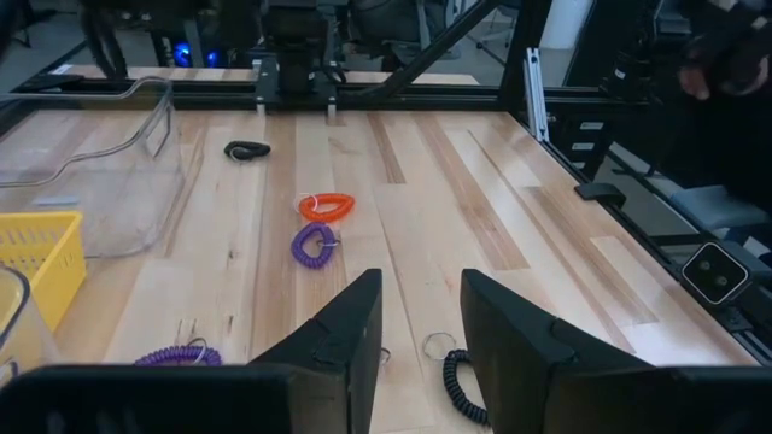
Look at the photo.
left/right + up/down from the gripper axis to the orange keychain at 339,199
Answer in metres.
Left: 0.066 m; down: 0.071 m
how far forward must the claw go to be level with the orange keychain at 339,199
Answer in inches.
12.6 in
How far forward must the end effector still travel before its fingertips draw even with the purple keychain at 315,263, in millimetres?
229 mm
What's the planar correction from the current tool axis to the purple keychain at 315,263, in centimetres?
Left: 7.9 cm; down: 10.5 cm
